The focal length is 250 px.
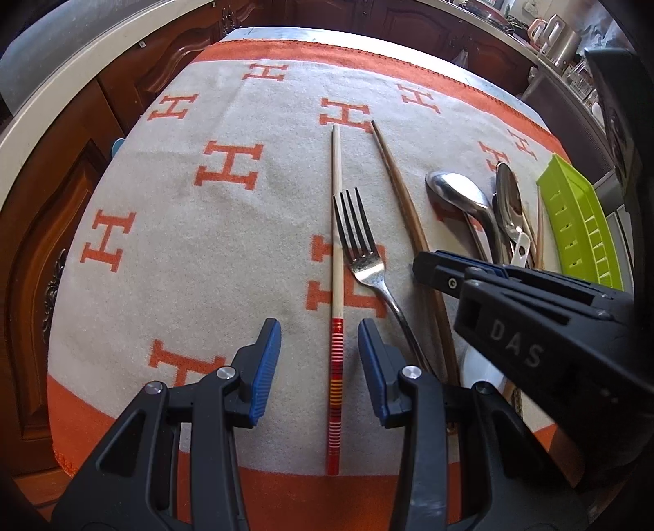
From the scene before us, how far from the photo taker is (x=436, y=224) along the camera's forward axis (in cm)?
16.5

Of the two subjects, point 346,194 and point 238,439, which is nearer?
point 238,439

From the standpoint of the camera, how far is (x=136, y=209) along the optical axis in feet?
0.473

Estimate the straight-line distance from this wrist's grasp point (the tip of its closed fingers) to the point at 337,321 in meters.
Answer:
0.010

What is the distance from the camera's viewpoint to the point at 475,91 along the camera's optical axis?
275mm

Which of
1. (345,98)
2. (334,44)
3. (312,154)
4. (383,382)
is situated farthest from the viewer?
(334,44)

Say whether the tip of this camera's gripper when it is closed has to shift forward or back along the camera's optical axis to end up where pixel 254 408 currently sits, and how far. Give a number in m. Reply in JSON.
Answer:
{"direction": "back", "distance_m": 0.062}

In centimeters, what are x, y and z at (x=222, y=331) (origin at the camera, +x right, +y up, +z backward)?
(-5.2, -4.0, -12.4)

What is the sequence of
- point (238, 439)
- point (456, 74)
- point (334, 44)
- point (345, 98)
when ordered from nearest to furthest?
point (238, 439) → point (345, 98) → point (334, 44) → point (456, 74)

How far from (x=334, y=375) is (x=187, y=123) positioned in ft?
0.751

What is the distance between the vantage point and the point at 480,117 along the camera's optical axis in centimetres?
24.0

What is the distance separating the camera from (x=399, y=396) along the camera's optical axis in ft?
0.229

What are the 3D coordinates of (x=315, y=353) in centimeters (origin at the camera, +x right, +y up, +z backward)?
(-0.3, -5.1, -12.6)

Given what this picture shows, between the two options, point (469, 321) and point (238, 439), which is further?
point (238, 439)

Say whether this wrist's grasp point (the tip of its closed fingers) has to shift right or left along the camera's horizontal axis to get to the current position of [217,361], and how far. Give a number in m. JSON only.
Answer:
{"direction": "left", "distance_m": 0.055}

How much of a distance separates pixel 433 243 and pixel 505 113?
0.330 meters

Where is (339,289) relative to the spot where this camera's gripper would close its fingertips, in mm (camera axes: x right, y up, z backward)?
(11, 17, -8)

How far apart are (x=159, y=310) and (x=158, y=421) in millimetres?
89

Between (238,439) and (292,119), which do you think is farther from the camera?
(292,119)

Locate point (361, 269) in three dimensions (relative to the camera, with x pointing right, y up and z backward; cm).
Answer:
(2.4, -0.7, -14.5)

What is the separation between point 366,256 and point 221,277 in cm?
8.5

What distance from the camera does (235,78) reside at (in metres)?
0.211

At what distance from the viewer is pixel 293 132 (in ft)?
0.598

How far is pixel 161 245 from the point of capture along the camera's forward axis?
13.7cm

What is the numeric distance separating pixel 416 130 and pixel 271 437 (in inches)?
10.31

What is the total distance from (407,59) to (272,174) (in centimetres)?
32.4

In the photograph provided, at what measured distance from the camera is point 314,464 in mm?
101
